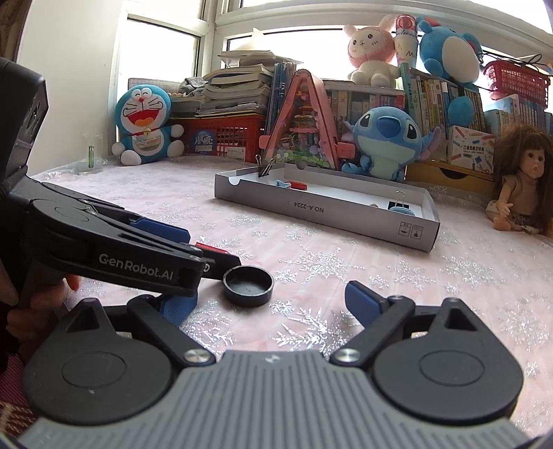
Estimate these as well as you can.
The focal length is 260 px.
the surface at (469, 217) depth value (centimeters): 38.6
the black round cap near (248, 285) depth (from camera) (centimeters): 17.2
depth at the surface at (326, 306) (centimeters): 16.5
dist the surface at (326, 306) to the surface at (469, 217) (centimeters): 40.7
